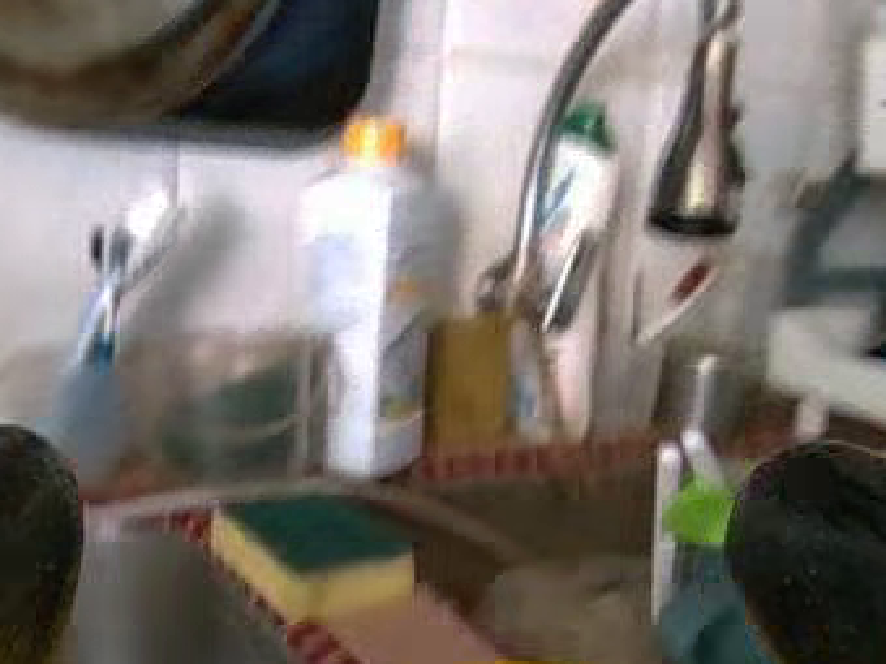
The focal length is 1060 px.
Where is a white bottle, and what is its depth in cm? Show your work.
Pixel: (371, 220)
Edges: (372, 118), (372, 475)
Size in the image = 475 - 118 = 357 px
Actual size ≈ 22.2 cm
Depth = focal length * actual size / size in the image = 1060 * 22.2 / 357 = 65.9 cm
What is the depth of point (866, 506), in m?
0.086
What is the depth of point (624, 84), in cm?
80.8
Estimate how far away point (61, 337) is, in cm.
66.5
